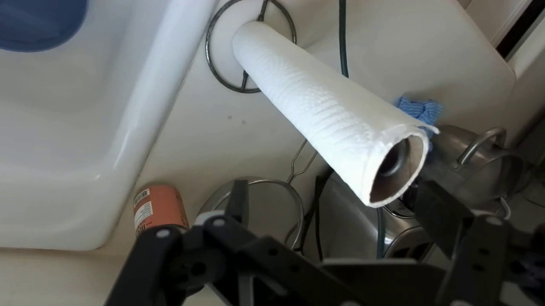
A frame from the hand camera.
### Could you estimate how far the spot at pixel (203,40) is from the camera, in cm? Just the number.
37.9

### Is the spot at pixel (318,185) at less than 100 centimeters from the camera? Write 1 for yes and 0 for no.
1

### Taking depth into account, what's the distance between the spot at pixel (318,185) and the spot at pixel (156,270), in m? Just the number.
0.521

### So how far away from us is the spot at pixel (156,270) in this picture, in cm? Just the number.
8.9

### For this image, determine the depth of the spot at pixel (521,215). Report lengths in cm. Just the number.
114.6

